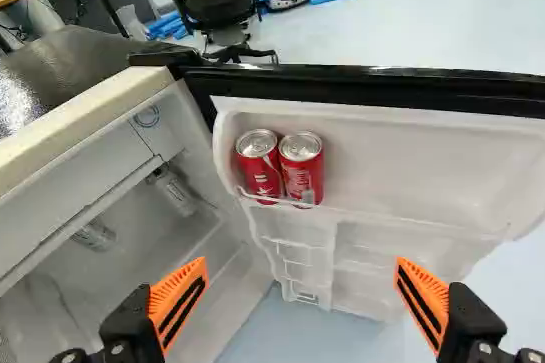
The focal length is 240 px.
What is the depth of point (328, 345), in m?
0.762
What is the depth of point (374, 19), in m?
2.257
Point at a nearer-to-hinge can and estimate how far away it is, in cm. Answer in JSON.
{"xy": [260, 165], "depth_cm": 30.0}
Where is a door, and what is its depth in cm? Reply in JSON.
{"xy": [408, 172], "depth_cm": 31.4}
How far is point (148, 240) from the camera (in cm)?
70.5
